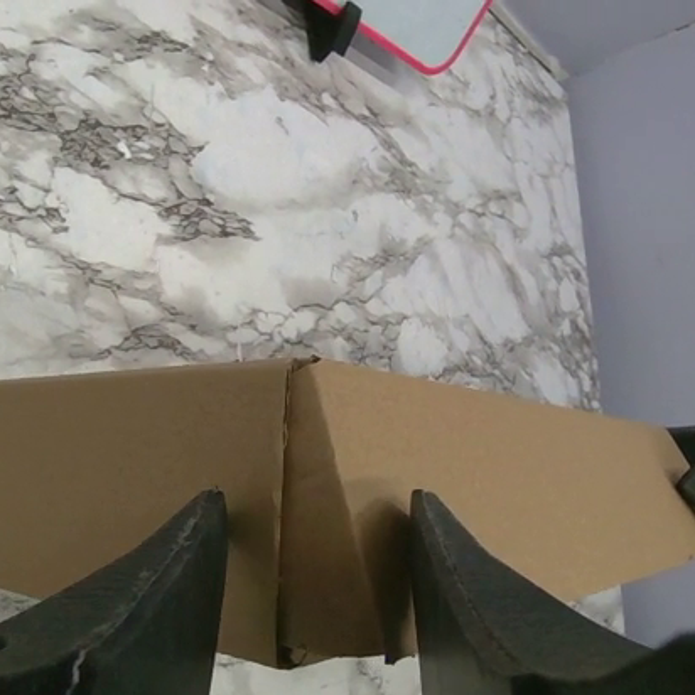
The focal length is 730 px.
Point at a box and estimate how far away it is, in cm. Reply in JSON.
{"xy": [58, 463], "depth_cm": 19.0}
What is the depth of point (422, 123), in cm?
59.0
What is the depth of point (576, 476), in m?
0.23
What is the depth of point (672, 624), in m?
0.81
